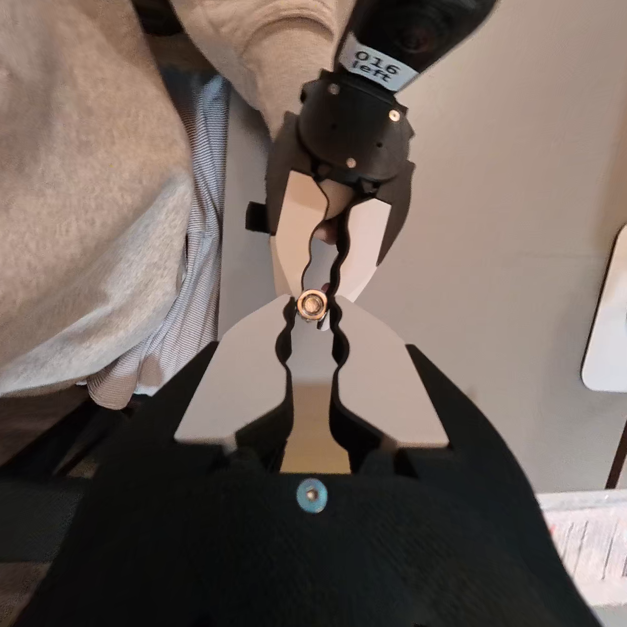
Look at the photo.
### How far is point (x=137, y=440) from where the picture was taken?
It's 6.3 cm away.

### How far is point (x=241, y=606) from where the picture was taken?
It's 3.8 cm away.

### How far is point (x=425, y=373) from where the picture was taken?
It's 8.4 cm away.

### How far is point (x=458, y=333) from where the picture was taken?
It's 33.0 cm away.

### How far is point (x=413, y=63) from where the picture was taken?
It's 12.6 cm away.

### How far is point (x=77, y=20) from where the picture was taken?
It's 20.4 cm away.

